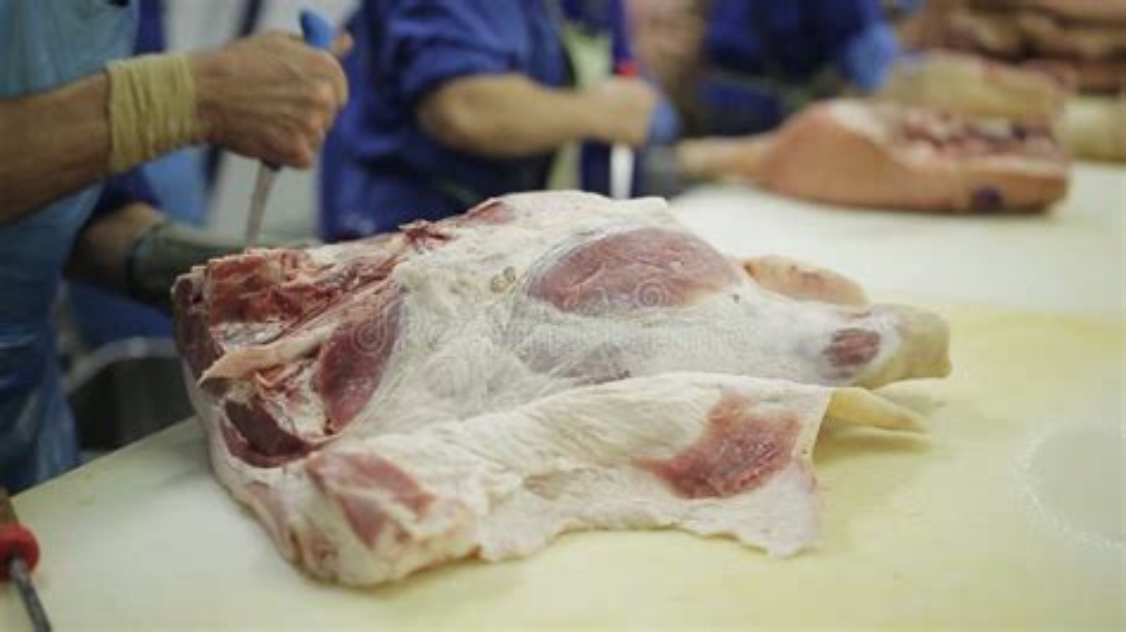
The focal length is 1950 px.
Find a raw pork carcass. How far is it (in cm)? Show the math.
Pixel: (530, 386)
Opposite edges: (195, 393), (944, 371)
Size in the image = sqrt((944 - 195)**2 + (393 - 371)**2) = 749 px
Real size ~ 50.0 cm
Depth = focal length * real size / size in the image = 1950 * 50.0 / 749 = 130.2 cm
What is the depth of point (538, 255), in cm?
136.8
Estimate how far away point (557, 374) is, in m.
1.308
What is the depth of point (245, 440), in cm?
129.3
